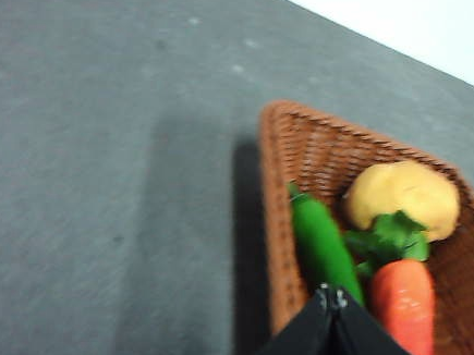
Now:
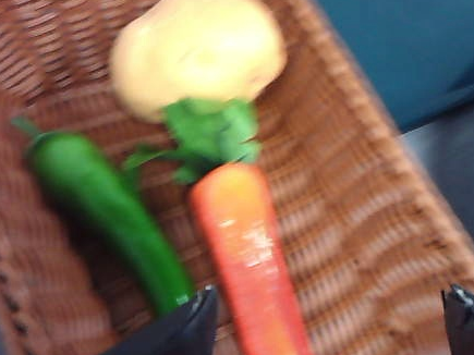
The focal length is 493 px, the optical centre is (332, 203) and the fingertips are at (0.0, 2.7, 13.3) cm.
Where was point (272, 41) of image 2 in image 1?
[456, 211]
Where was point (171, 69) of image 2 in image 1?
[398, 192]
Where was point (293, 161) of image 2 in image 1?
[439, 301]
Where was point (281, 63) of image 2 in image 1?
[451, 231]
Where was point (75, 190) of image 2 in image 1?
[313, 231]
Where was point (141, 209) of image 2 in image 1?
[349, 259]
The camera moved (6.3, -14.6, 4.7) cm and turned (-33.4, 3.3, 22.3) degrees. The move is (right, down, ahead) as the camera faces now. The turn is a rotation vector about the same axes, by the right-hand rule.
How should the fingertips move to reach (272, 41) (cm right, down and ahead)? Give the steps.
In image 1: (456, 211)
Lens distortion: small
Corrected for the turn = (456, 211) rotated by (33.4, -3.3, -22.3) degrees = (377, -157)
Disparity in y = -157 - 41 = -198 px
Pixels from centre = -157 - 203 = -360 px
Depth = (focal length × move down - pixels from centre × move ahead) / disparity = (493 × (-14.6) - (-360) × 4.7) / (-198) = (-7197.8 - (-1692)) / (-198) = -5505.8 / (-198) = 27.8 cm
Right of the camera = (x - centre x) × depth / focal length = (272 - 332) × 27.8 / 493 = -3.4 cm
Down from the camera = (y - centre y) × depth / focal length = (41 - 203) × 27.8 / 493 = -9.1 cm
Offset = (right, down, depth) - fingertips = (-3.4, -9.1, 27.8) - (0.0, 2.7, 13.3) = (-3.4, -11.8, 14.5) cm
Would closing now pinch that exact spot? no
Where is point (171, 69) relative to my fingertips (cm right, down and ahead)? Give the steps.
In image 1: (398, 192)
Lens distortion: small
Corrected for the turn = (398, 192) rotated by (33.4, -3.3, -22.3) degrees = (304, -155)
Disparity in y = -155 - 69 = -224 px
Pixels from centre = -155 - 203 = -358 px
Depth = (focal length × move down - pixels from centre × move ahead) / disparity = (493 × (-14.6) - (-358) × 4.7) / (-224) = (-7197.8 - (-1682.6)) / (-224) = -5515.2 / (-224) = 24.6 cm
Right of the camera = (x - centre x) × depth / focal length = (171 - 332) × 24.6 / 493 = -8.0 cm
Down from the camera = (y - centre y) × depth / focal length = (69 - 203) × 24.6 / 493 = -6.7 cm
Offset = (right, down, depth) - fingertips = (-8.0, -6.7, 24.6) - (0.0, 2.7, 13.3) = (-8.0, -9.4, 11.3) cm
Would closing now pinch that exact spot? no
